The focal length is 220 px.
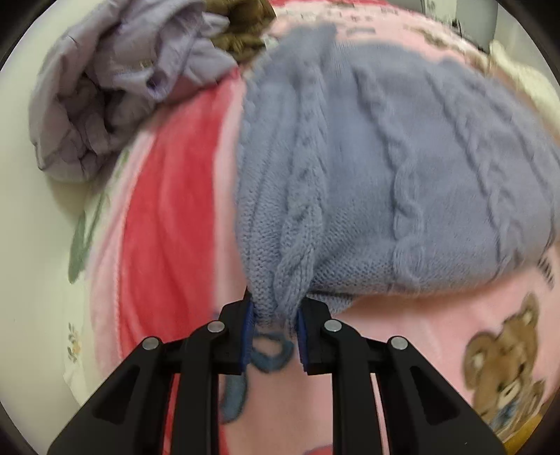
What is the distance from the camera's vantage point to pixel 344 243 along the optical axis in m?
0.114

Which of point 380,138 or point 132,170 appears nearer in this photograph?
point 380,138

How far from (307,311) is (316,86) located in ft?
0.537

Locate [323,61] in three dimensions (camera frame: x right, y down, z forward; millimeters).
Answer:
(45, -171, 156)

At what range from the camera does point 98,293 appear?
19.5cm

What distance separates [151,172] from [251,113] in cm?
16.0

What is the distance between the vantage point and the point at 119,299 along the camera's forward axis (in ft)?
0.596

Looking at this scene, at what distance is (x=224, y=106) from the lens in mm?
241

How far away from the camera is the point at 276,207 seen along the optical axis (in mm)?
112

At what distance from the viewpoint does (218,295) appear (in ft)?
0.538

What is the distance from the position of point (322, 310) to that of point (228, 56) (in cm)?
35.6

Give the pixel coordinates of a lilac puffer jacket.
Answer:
(116, 81)

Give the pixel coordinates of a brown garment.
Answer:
(242, 31)

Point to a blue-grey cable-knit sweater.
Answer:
[402,168]

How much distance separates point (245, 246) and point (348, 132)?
0.368 feet

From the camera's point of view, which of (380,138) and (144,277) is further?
(144,277)

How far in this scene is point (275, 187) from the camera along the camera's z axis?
117mm

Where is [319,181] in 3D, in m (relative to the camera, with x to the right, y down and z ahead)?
(0.023, -0.029, 0.113)

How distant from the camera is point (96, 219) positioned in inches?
11.03

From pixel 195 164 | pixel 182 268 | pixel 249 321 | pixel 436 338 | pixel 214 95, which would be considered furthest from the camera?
pixel 214 95
